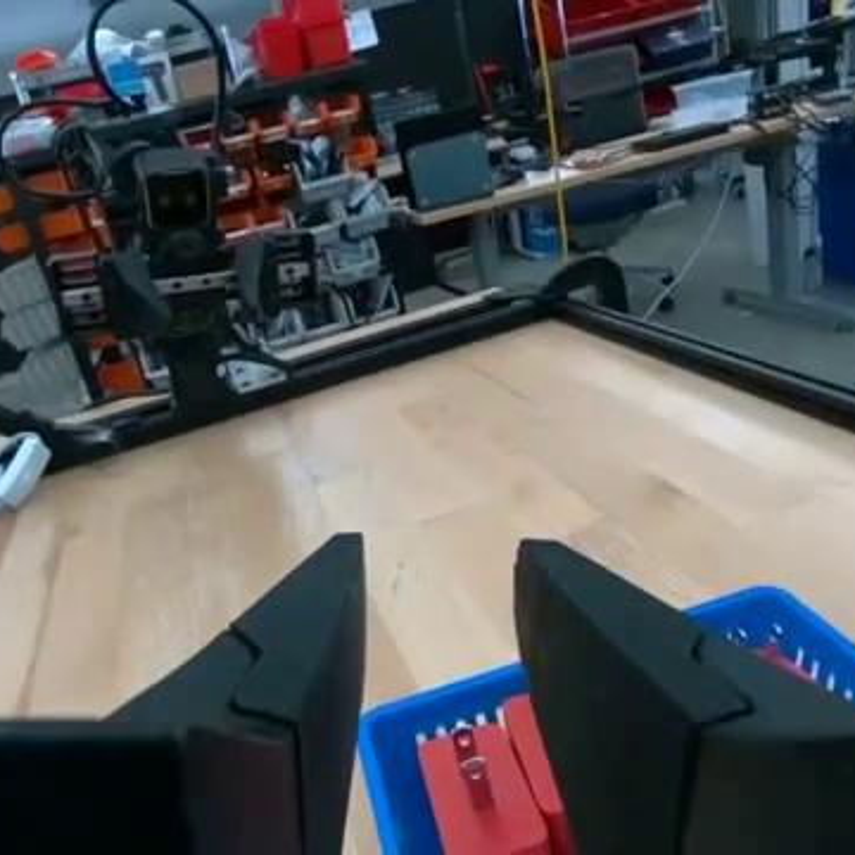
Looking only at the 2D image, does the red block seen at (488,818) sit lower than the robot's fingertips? Yes.
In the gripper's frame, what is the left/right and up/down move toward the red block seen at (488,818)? Jog 2.3 cm to the right and 11.4 cm down.
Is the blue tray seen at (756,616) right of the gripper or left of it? Confirmed: right.
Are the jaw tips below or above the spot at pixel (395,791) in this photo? In the photo, the jaw tips are above the spot at pixel (395,791).
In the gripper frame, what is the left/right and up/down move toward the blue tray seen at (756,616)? The sideways and vertical offset from the gripper's axis to the blue tray seen at (756,616) is 12.1 cm to the right and 9.2 cm down.
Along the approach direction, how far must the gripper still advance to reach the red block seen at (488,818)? Roughly 6.0 cm.
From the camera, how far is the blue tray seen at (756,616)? It's 25.5 cm away.
